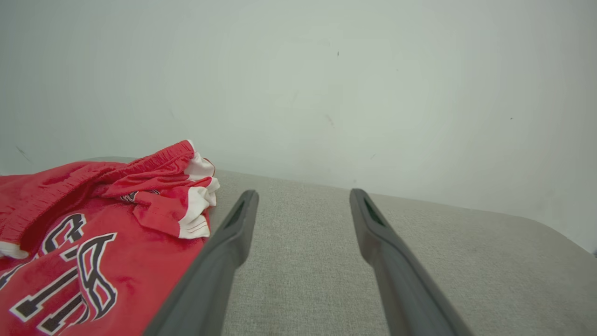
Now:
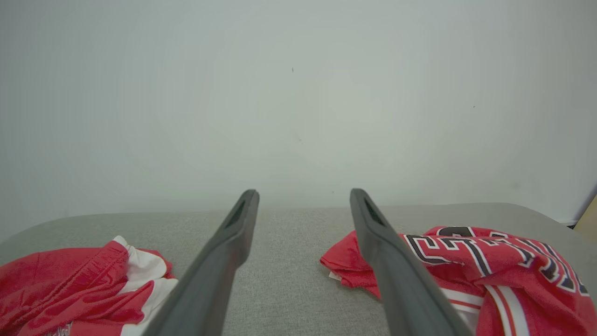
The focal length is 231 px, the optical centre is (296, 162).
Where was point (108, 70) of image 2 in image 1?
[172, 27]
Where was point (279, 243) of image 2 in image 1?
[306, 207]
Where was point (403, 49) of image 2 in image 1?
[451, 49]
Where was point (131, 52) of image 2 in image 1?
[195, 13]
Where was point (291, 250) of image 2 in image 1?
[318, 215]
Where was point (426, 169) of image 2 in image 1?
[452, 173]
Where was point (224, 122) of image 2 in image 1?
[267, 93]
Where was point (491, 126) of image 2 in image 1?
[526, 142]
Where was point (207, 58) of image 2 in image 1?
[262, 29]
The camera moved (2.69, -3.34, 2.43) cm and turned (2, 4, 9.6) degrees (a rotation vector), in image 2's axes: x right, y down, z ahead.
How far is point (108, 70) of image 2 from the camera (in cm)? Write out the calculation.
Same point in image 1: (172, 27)
Lens distortion: too large to triangulate
Depth by eye ≈ 38.7 cm
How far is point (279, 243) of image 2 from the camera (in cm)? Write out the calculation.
Same point in image 1: (306, 207)
Lens distortion: small
Corrected for the turn = (306, 207) rotated by (-2, -4, -9.6) degrees = (298, 214)
Parallax in y = 214 − 243 = -29 px
Pixels from centre = 214 − 162 = 52 px
Depth = (focal length × move down − pixels from centre × move ahead) ÷ parallax = (231 × (-3.34) − 52 × 2.43) ÷ (-29) = (-771.54 − 126.36) ÷ (-29) = -897.9 ÷ (-29) = 31.0 cm
